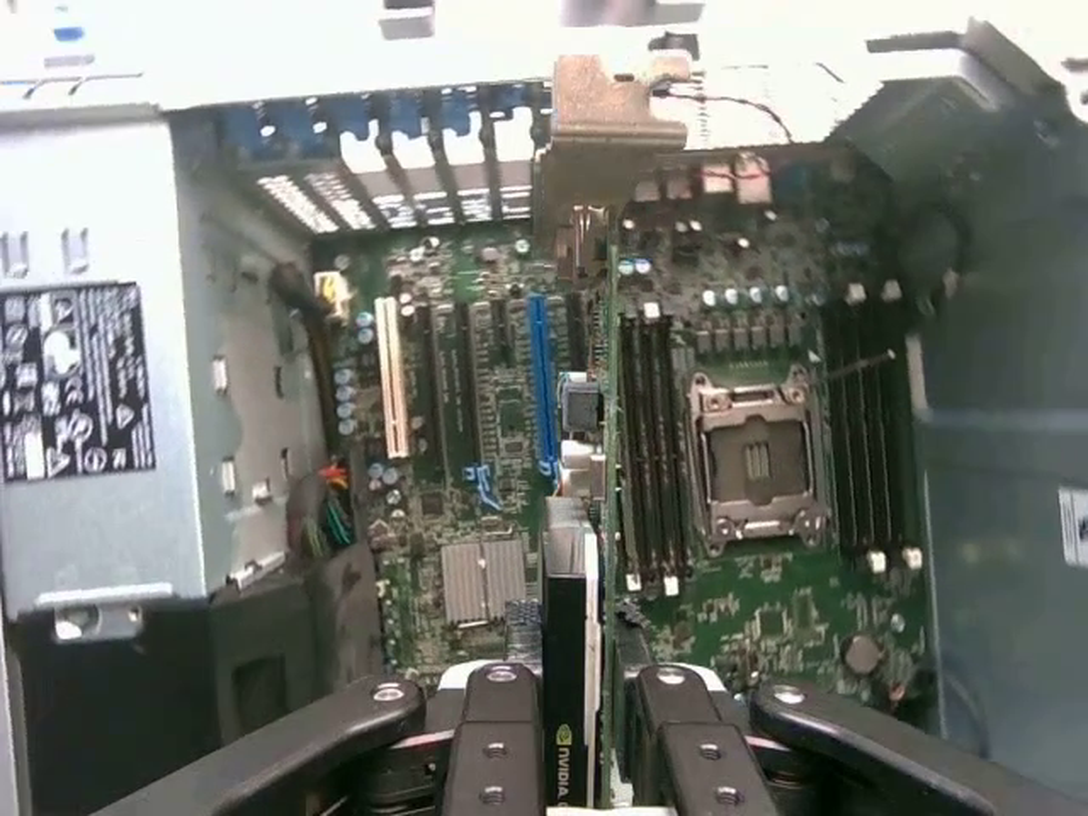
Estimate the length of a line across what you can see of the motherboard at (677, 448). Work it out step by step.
Actual span ~ 30.9 cm
Opposite edges: (362, 491), (908, 418)
Apparent span = sqrt((908 - 362)**2 + (491 - 418)**2) = 551 px
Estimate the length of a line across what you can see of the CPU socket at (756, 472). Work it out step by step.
Actual span ~ 8.4 cm
Opposite edges: (748, 386), (763, 537)
Apparent span = sqrt((763 - 748)**2 + (537 - 386)**2) = 152 px
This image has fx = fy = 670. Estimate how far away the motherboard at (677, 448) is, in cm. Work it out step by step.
Depth = focal length * actual span / apparent span = 670 * 30.9 / 551 = 37.6 cm
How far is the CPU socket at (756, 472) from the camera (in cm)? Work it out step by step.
Depth = focal length * actual span / apparent span = 670 * 8.4 / 152 = 37.0 cm
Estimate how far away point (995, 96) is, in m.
0.245
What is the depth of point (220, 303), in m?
0.256
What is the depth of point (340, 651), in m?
0.285
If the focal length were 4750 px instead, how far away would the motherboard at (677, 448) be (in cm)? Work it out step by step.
Depth = focal length * actual span / apparent span = 4750 * 30.9 / 551 = 266.4 cm
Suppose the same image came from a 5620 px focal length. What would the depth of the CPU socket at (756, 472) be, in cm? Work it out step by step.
Depth = focal length * actual span / apparent span = 5620 * 8.4 / 152 = 310.6 cm
